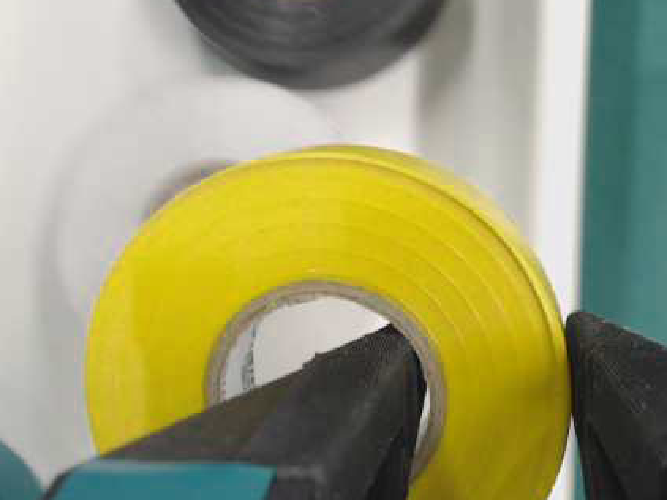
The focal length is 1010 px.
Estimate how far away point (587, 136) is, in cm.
24.7
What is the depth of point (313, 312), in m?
0.229
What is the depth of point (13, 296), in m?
0.250
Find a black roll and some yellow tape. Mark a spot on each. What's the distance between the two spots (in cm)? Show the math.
Black roll: pixel (315, 38), depth: about 23.4 cm
Yellow tape: pixel (372, 220), depth: about 13.1 cm
Difference in the image plane: about 5.5 cm
Depth difference = 23.4 - 13.1 = 10.3 cm
Straight-line distance = sqrt(difference in the image plane^2 + depth difference^2) = sqrt(5.5^2 + 10.3^2) = 11.7 cm
